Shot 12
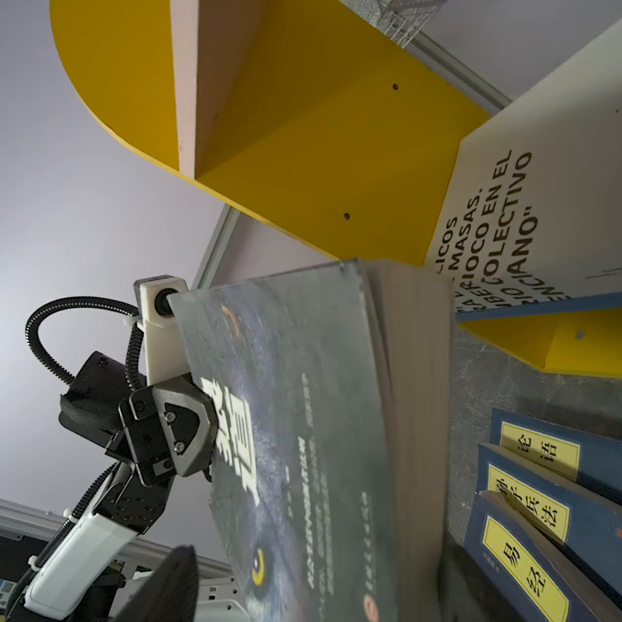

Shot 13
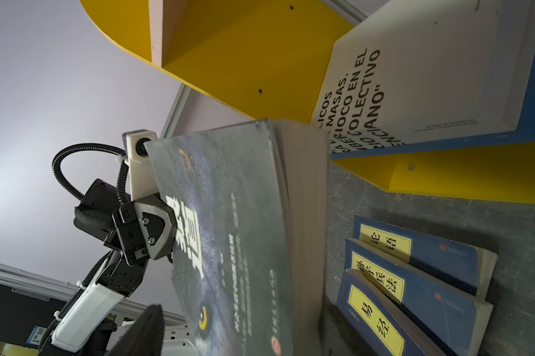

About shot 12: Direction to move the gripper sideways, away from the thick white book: left.
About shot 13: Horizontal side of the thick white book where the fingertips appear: left
